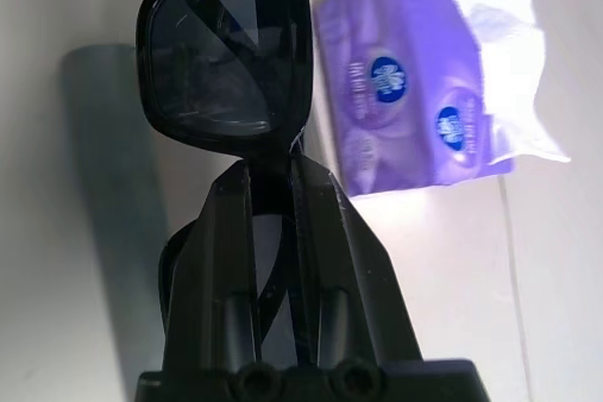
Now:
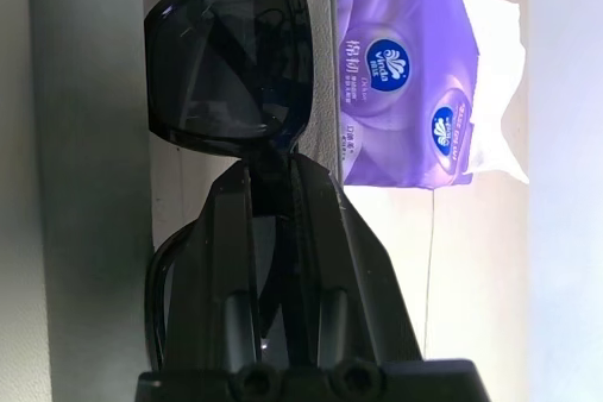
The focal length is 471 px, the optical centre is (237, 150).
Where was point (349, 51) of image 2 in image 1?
[353, 73]
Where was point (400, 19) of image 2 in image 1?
[390, 36]
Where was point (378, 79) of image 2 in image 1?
[382, 92]
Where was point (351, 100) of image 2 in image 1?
[364, 115]
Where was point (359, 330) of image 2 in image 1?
on the gripper
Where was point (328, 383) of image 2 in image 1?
on the gripper
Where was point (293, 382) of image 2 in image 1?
on the gripper
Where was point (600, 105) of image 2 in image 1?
out of view
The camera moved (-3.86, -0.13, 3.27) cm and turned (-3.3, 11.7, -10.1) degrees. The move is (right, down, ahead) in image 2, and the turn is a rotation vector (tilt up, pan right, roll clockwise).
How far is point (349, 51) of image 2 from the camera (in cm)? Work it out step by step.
In image 1: (353, 73)
Lens distortion: small
Without the rotation = (353, 73) rotated by (3.3, -11.7, 10.1) degrees = (269, 61)
Shift in x = 269 - 349 = -80 px
Pixels from centre = 269 - 237 = 32 px
Depth = (focal length × move right - pixels from centre × move ahead) / shift = (471 × (-3.86) - 32 × 3.27) / (-80) = (-1818.06 - 104.64) / (-80) = -1922.7 / (-80) = 24.0 cm
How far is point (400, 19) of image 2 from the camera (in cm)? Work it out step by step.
In image 1: (390, 36)
Lens distortion: small
Without the rotation = (390, 36) rotated by (3.3, -11.7, 10.1) degrees = (310, 33)
Shift in x = 310 - 400 = -90 px
Pixels from centre = 310 - 237 = 73 px
Depth = (focal length × move right - pixels from centre × move ahead) / shift = (471 × (-3.86) - 73 × 3.27) / (-90) = (-1818.06 - 238.71) / (-90) = -2056.77 / (-90) = 22.9 cm
